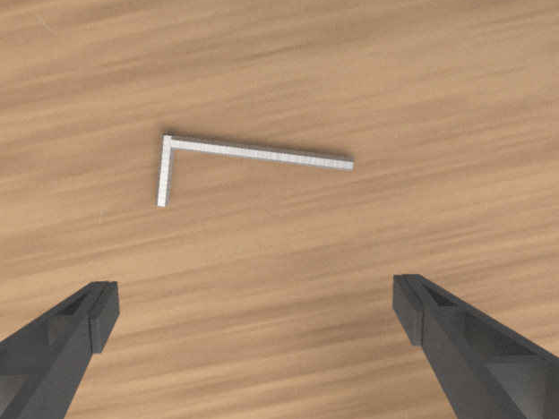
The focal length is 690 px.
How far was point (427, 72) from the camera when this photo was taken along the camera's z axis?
0.247 m

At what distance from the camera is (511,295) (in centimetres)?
27.3

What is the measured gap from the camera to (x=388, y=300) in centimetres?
27.1

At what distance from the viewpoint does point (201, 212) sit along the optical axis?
0.257m

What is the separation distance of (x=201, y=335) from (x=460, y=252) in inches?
4.13

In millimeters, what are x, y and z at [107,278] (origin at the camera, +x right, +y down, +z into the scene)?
(-65, 26, 262)

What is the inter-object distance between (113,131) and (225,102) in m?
0.041

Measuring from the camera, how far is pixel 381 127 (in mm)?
252

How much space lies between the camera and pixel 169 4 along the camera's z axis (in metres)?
0.236

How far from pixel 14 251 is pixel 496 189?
7.13 inches

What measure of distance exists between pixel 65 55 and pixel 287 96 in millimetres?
78

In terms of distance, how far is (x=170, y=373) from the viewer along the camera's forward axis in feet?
0.901

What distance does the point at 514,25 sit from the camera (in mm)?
244

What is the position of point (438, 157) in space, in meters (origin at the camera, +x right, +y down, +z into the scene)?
(0.058, -0.019, 0.256)
